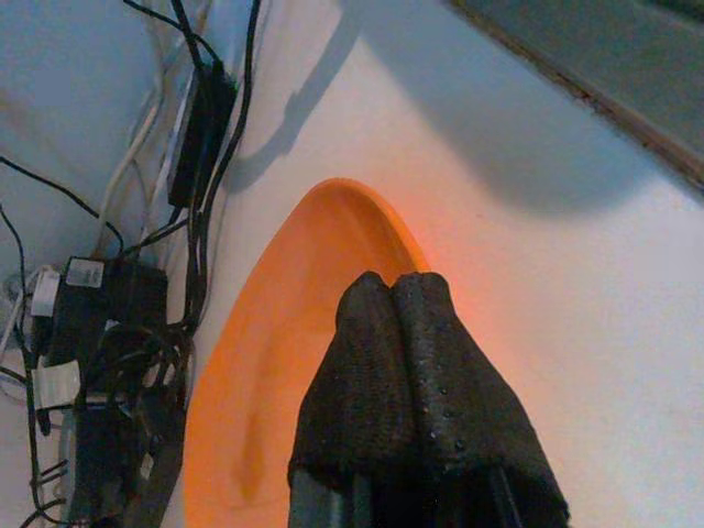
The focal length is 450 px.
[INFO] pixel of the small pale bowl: small pale bowl not found
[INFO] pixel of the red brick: red brick not found
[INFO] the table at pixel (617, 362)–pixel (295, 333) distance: 15 centimeters
